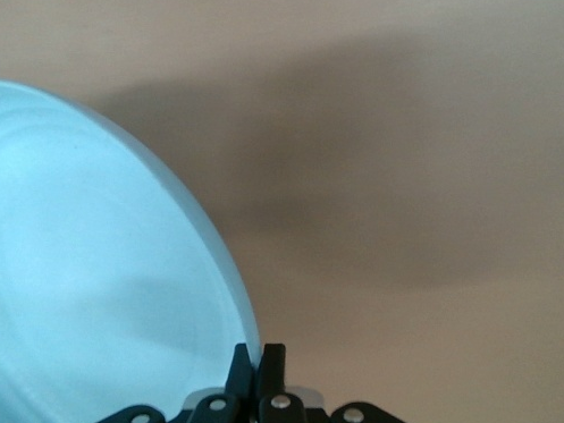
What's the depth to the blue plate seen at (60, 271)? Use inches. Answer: 7.8 in
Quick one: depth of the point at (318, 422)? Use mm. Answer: 116 mm
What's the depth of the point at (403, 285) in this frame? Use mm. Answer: 385 mm
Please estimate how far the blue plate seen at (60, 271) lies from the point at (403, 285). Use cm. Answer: 28.1 cm
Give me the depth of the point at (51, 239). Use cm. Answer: 19.2 cm
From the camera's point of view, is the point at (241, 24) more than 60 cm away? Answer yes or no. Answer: no
